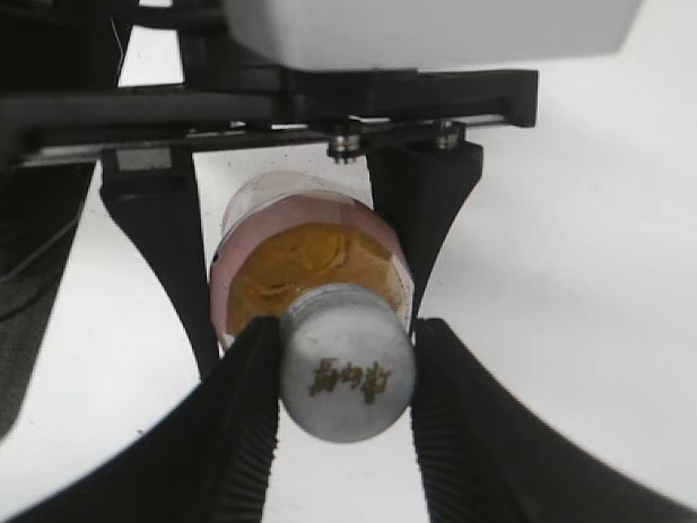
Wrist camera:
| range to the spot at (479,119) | 6.9 in |
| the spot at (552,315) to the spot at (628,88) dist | 5.8 in |
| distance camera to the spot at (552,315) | 14.1 in |
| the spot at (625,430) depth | 15.0 in |
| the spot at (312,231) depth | 5.7 in |
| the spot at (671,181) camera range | 13.9 in |
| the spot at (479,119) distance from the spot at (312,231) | 2.8 in |
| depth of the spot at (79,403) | 12.6 in |
